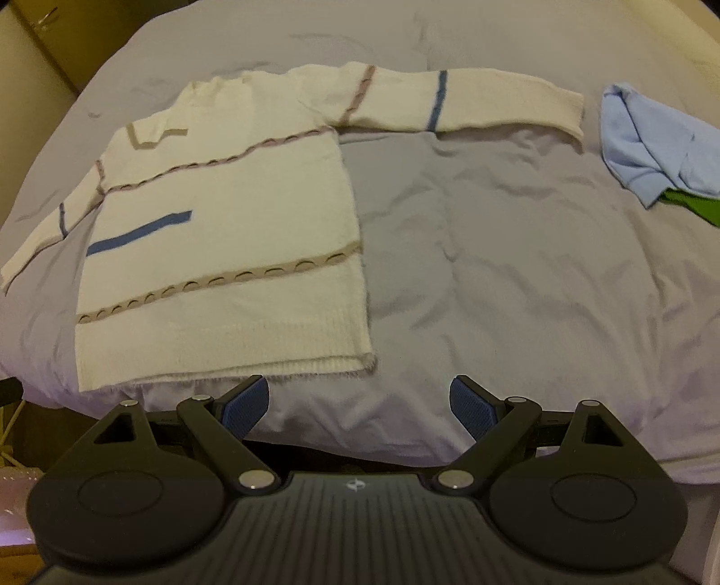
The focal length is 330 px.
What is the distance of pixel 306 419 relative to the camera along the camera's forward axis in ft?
1.07

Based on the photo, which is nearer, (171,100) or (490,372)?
(490,372)

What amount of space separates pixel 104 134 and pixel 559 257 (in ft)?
2.97

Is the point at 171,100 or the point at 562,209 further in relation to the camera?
the point at 171,100

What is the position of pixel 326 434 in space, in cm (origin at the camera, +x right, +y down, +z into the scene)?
(-3.1, 12.8, 32.4)

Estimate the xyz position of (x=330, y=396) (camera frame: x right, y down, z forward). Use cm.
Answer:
(-2.7, 8.6, 32.2)

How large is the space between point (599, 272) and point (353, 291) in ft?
0.97

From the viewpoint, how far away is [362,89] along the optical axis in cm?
45.8

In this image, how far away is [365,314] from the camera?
1.092 ft

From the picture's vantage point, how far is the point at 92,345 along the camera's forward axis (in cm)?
35.7

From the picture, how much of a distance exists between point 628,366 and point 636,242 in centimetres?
17.3

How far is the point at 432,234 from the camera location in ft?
1.20

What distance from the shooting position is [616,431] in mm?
63

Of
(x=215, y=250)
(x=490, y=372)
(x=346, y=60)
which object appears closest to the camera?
(x=490, y=372)

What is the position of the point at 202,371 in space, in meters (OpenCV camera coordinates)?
(-0.173, 0.069, 0.337)

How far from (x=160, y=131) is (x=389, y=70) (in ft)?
1.46

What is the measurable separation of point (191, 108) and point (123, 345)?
46.7 cm

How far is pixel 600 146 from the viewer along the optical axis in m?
0.36

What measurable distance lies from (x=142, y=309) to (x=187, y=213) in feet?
0.47

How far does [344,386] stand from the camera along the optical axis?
0.32 m

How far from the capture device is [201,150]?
0.45 metres

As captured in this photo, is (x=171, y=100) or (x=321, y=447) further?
(x=171, y=100)

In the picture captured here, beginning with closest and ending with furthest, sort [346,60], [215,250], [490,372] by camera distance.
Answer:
[490,372] → [215,250] → [346,60]
